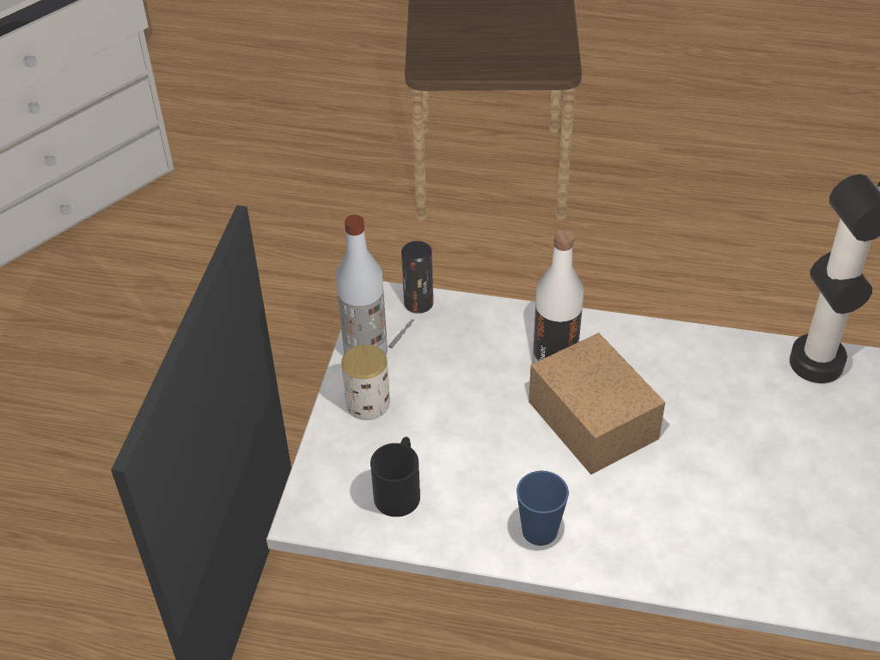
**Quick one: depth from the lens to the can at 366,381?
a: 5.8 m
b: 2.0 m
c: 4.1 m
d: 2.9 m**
b

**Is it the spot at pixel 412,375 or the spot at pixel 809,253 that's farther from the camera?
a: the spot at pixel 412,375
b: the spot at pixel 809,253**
b

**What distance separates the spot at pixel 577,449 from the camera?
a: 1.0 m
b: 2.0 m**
b

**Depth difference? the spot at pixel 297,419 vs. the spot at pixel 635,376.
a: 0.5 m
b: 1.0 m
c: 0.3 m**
b

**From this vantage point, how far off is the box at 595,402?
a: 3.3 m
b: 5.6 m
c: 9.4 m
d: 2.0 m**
d

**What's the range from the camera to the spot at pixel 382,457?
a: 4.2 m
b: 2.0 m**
b

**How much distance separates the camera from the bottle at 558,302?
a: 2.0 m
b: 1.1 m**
a

